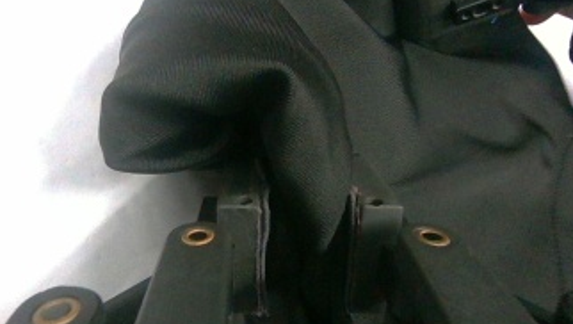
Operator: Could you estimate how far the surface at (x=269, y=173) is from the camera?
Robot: It's about 9.0 cm away.
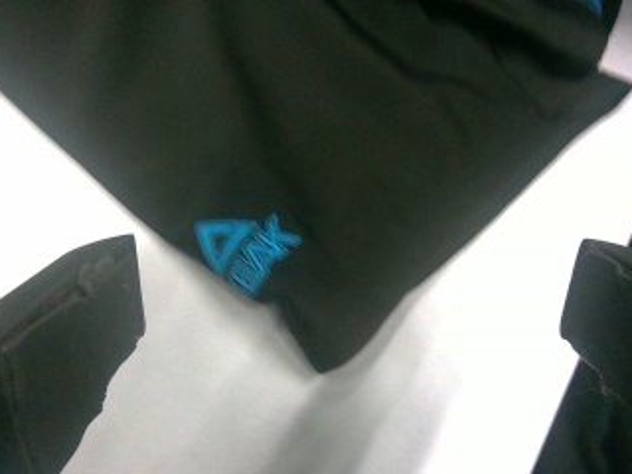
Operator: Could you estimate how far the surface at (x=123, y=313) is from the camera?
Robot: It's about 8.3 cm away.
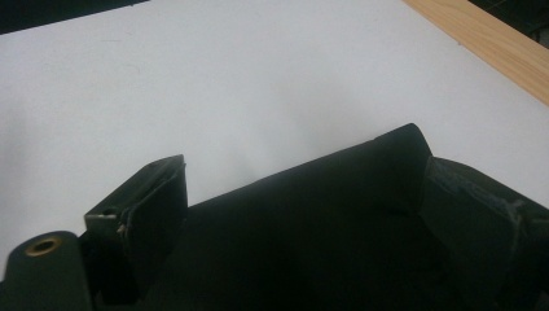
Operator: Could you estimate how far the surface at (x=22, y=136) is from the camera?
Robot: It's about 19.3 cm away.
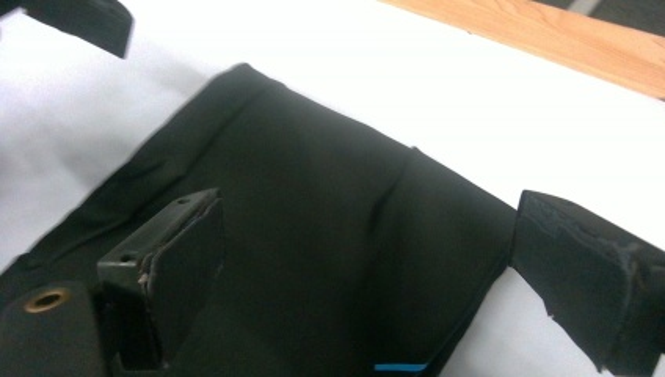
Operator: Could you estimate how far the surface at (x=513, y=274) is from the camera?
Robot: It's about 16.0 cm away.
